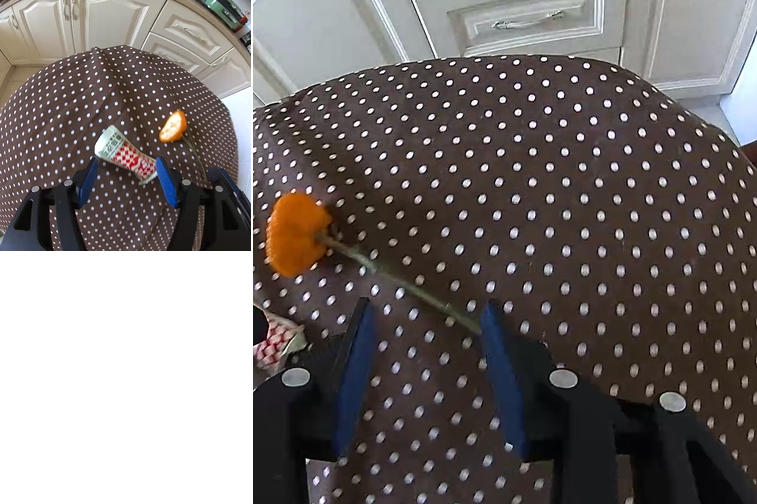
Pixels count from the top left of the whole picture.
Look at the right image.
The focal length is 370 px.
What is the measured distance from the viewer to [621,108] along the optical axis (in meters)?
0.18

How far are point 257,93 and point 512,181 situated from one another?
2.470ft

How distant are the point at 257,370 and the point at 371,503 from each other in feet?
0.30

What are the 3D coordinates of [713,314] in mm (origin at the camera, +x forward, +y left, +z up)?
(149, -97, -30)

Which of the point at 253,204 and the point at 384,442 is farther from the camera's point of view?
the point at 253,204

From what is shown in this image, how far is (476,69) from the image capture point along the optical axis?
0.20m

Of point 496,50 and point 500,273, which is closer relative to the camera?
point 500,273

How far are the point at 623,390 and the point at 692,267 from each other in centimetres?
6.2

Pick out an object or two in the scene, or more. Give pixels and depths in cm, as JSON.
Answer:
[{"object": "thin stem", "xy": [403, 285], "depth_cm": 16.5}]

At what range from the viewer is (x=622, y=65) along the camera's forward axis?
0.77 m

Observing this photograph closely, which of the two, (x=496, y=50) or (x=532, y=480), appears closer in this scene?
(x=532, y=480)

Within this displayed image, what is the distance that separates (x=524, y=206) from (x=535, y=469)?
0.392 feet

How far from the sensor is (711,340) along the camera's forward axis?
0.15 metres

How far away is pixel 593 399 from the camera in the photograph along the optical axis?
78 millimetres

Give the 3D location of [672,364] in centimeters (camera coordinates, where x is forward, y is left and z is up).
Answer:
(14.6, -7.5, -5.0)

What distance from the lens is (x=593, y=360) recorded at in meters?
0.15

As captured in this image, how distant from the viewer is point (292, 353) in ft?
0.51

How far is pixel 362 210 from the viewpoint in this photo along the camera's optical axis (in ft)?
0.59
